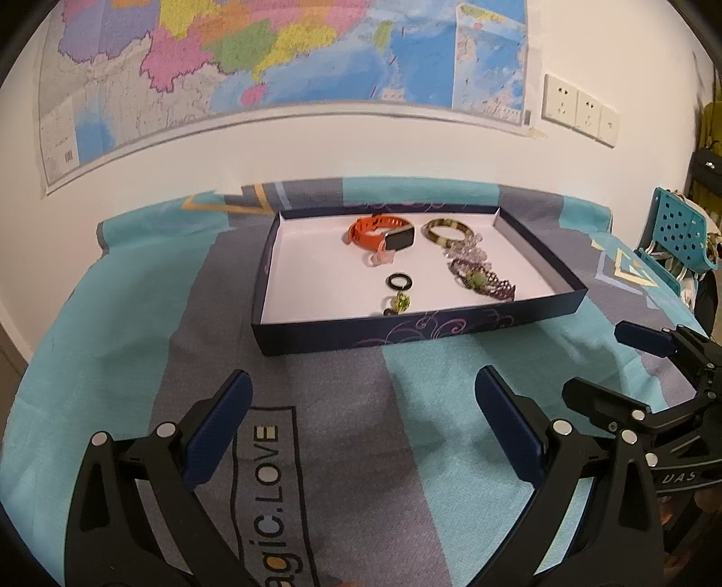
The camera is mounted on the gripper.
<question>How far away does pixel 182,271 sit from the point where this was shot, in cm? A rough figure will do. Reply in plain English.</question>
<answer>26 cm, roughly.</answer>
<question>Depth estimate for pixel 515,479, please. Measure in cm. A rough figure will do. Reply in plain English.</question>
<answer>Looks like 12 cm.</answer>
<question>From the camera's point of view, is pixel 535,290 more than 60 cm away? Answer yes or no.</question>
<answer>No</answer>
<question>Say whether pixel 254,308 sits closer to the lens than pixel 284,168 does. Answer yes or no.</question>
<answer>Yes</answer>
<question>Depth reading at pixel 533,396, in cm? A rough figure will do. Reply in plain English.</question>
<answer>16 cm, roughly.</answer>
